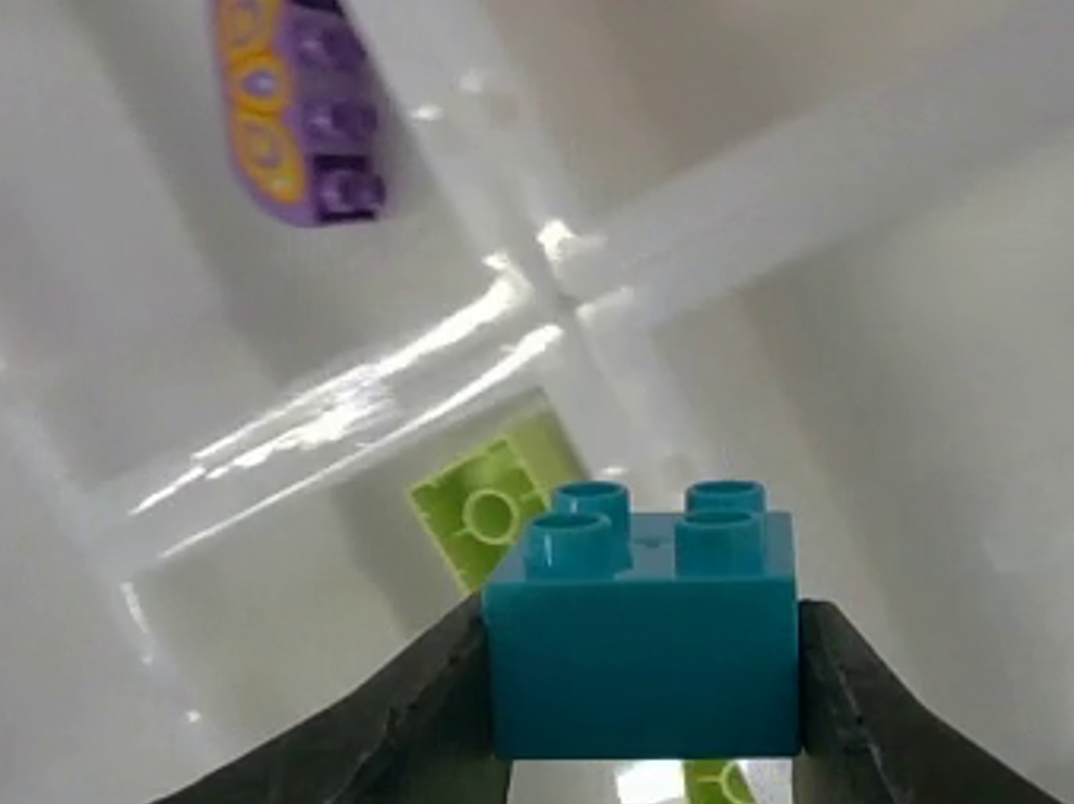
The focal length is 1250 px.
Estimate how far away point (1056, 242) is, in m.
0.27
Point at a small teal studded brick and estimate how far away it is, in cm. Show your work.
Position in the image: (641, 625)
Edge pixels: (486, 621), (796, 621)
Span in the image = 796 - 486 = 310 px
True span ≈ 3.3 cm
Distance = focal length * true span / span in the image = 1250 * 3.3 / 310 = 13.3 cm
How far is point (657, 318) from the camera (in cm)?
21.2
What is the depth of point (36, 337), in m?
0.25
